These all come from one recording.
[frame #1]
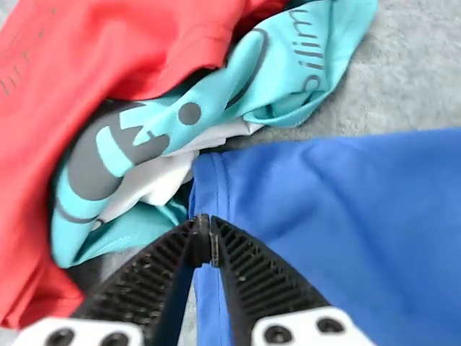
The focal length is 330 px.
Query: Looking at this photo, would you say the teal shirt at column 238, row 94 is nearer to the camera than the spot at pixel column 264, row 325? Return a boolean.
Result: false
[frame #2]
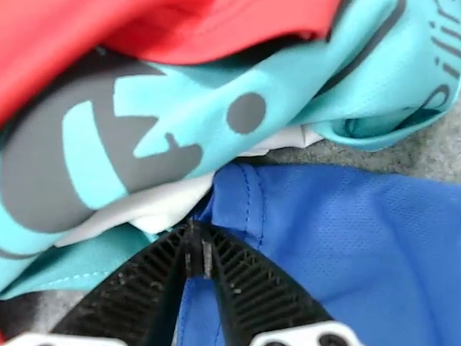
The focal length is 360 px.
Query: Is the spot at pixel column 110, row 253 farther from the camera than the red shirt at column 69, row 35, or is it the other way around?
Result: It's the spot at pixel column 110, row 253.
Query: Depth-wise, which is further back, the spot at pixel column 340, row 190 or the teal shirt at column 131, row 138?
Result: My answer is the spot at pixel column 340, row 190.
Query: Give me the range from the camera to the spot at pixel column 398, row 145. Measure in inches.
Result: Depth: 6.0 inches.
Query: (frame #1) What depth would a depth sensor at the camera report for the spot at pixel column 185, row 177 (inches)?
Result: Its depth is about 6.9 inches.
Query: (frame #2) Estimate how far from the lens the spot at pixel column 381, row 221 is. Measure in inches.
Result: Its depth is about 5.3 inches.
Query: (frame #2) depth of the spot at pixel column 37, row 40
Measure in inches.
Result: The camera is 3.2 inches from the spot at pixel column 37, row 40.
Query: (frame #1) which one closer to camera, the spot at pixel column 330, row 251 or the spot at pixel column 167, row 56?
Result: I'd say the spot at pixel column 167, row 56.
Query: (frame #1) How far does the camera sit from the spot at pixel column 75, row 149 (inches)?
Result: Depth: 5.5 inches.
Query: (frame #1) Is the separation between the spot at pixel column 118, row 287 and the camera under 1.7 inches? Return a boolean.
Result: false
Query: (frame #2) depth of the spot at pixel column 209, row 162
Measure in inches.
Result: Roughly 3.5 inches from the viewpoint.
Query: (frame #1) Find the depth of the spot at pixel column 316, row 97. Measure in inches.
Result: That's 7.1 inches.
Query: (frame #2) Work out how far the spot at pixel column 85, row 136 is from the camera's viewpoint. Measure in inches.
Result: Approximately 3.2 inches.
